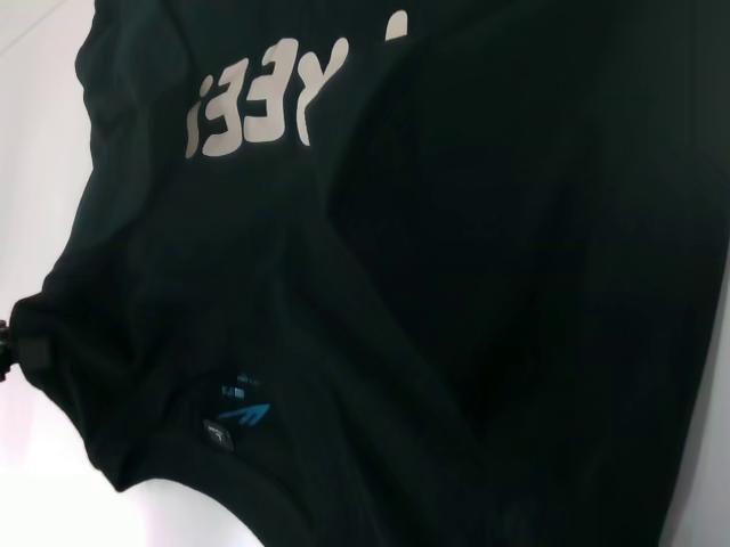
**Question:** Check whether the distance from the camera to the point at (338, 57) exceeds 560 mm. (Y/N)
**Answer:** N

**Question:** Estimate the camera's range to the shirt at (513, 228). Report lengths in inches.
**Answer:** 9

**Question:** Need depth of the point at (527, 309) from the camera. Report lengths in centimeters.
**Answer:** 22

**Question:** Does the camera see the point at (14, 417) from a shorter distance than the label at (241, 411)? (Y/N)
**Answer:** N

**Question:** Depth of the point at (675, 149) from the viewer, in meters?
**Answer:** 0.20

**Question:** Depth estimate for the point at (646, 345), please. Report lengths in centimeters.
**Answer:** 20

